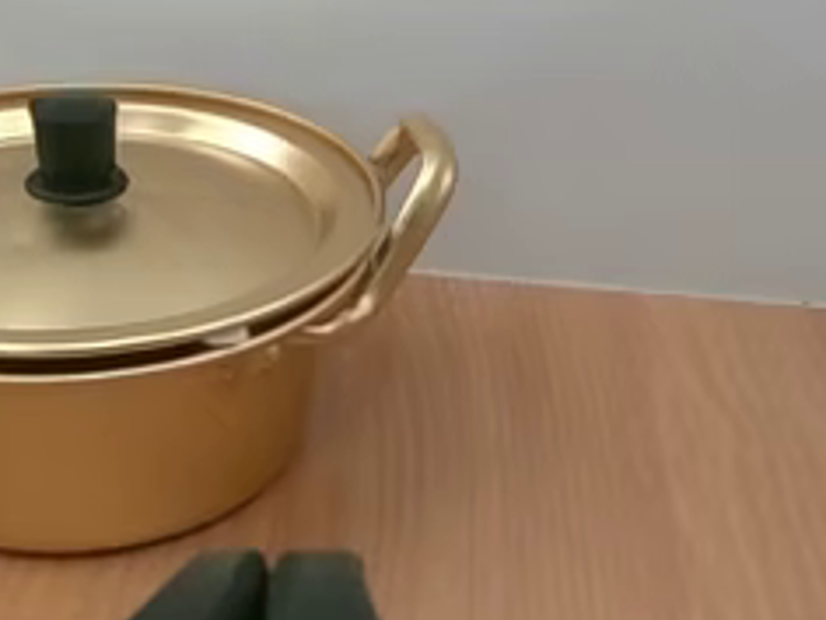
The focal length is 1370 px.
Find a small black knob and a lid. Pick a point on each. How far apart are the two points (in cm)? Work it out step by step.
Small black knob: at (75, 124), depth ≈ 35.0 cm
Lid: at (15, 229), depth ≈ 35.2 cm
Gap in the image plane ≈ 3.1 cm
Depth gap = 35.2 - 35.0 = 0.2 cm
Total distance = sqrt(gap in the image plane^2 + depth gap^2) = sqrt(3.1^2 + 0.2^2) = 3.1 cm
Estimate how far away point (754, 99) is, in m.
0.47
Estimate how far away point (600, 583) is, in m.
0.36
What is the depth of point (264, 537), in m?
0.36
